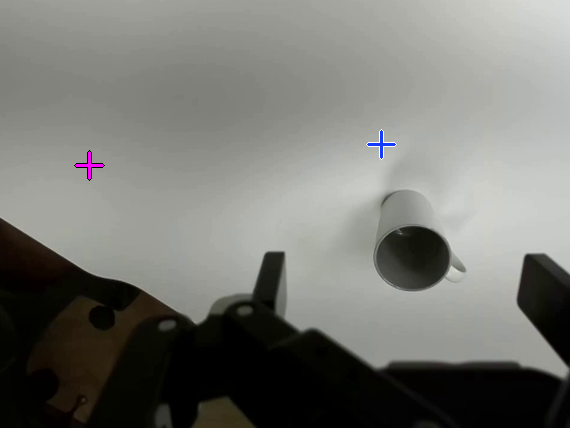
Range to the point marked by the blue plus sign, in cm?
54.2 cm
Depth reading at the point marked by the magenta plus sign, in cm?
64.2 cm
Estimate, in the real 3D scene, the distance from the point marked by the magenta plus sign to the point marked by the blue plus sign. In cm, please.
40.6 cm
